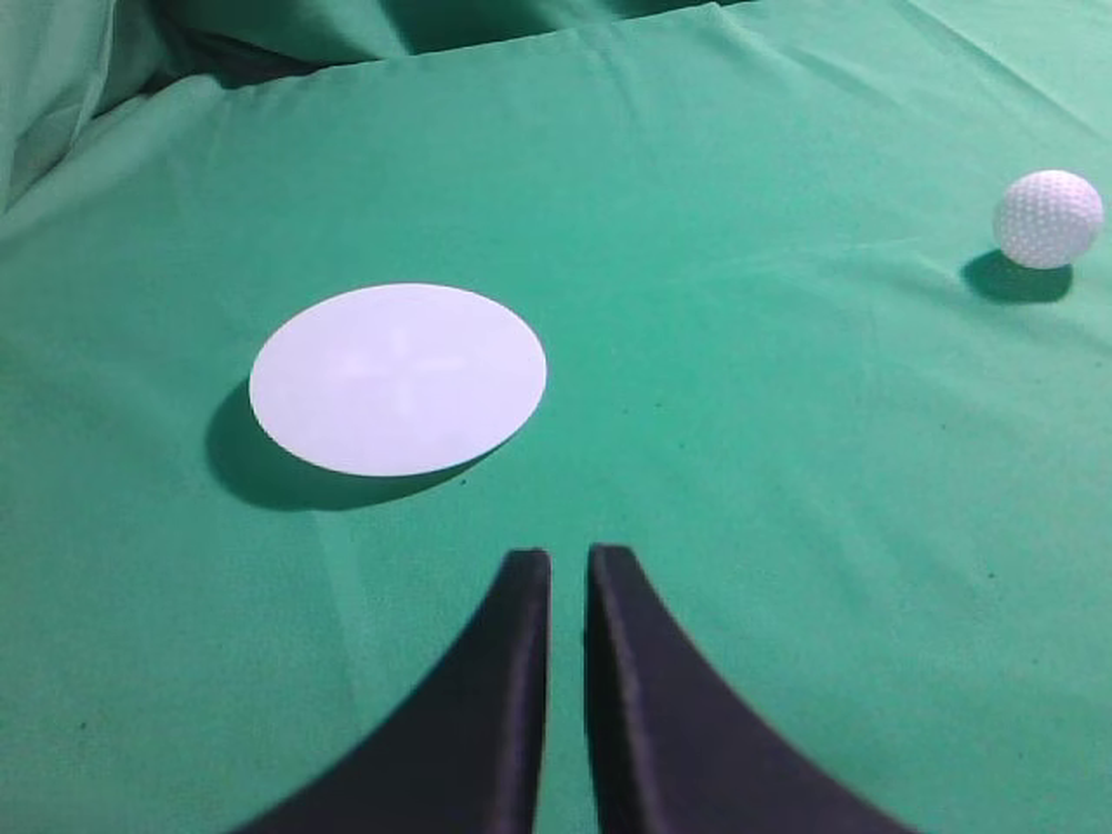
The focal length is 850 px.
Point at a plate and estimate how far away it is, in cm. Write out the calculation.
Location: (398, 377)
Endpoints: (251, 380), (546, 380)
Size in the image = 546 - 251 = 295 px
Real size ~ 11.8 cm
Depth = focal length * real size / size in the image = 850 * 11.8 / 295 = 34.0 cm
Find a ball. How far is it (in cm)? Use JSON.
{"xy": [1048, 219], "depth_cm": 34.3}
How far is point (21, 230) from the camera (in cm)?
49.1
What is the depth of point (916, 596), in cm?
25.5
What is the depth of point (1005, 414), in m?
0.31
